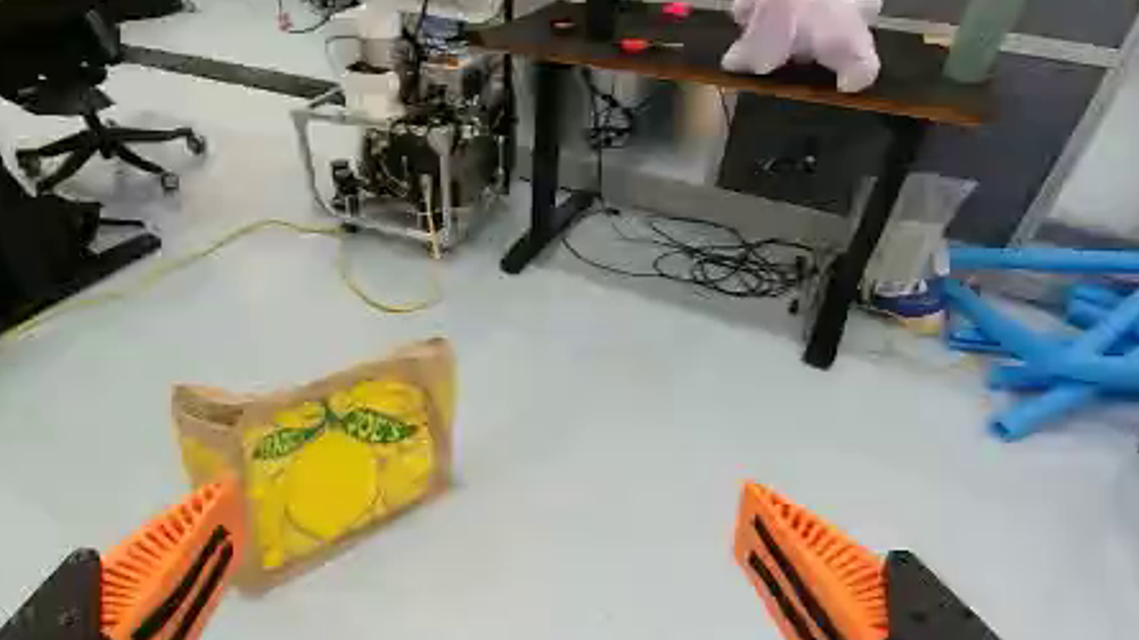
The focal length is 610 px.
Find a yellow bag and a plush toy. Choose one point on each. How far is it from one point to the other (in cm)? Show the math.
Yellow bag: pixel (341, 454), depth ≈ 110.9 cm
Plush toy: pixel (802, 26), depth ≈ 118.6 cm
Offset in the image plane ≈ 119.7 cm
Depth offset = 118.6 - 110.9 = 7.7 cm
Distance = √(offset in the image plane² + depth offset²) = √(119.7² + 7.7²) = 119.9 cm
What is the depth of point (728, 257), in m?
1.911
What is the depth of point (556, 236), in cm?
200.9
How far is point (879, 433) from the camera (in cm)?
135.7
